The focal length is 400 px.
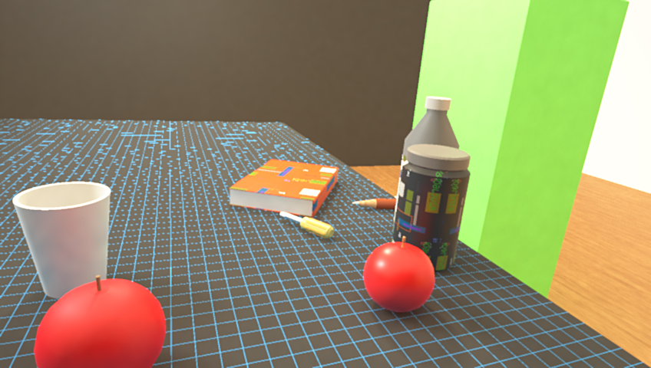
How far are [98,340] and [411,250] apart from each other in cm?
24.9

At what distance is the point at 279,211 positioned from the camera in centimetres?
58.3

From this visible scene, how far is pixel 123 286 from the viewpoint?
26.1cm

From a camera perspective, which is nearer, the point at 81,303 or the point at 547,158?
the point at 81,303

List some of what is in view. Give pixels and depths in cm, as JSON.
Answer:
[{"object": "jar", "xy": [432, 201], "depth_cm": 41.3}, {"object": "book", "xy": [285, 188], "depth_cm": 60.6}, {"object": "cup", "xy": [66, 233], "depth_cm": 32.8}, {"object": "marker", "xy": [378, 203], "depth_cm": 61.4}]

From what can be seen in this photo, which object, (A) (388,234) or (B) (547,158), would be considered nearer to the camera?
(A) (388,234)

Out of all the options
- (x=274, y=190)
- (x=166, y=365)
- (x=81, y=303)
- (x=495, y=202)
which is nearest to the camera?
(x=81, y=303)

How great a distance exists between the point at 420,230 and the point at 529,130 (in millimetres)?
1206

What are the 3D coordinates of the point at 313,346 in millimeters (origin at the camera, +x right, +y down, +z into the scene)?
(-10, 130, 317)

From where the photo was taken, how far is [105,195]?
352 millimetres

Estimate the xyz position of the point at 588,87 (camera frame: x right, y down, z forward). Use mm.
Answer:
(971, -358, 1460)

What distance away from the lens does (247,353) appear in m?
0.304

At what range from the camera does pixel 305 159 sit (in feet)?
2.918

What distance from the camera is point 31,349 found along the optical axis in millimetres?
292

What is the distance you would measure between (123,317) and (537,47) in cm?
146.8

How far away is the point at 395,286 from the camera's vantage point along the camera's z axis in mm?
340

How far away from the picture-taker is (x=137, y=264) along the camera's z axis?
16.39 inches

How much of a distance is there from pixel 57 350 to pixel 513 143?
1.471 m
